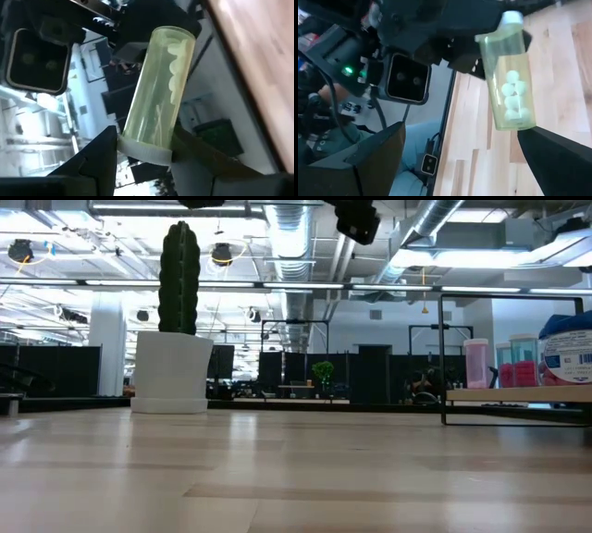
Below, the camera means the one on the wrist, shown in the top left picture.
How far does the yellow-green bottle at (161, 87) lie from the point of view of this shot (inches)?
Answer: roughly 3.8 in
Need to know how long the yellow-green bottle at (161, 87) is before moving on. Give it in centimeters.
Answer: roughly 6.5 cm
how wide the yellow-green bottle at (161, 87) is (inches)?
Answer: roughly 0.9 in
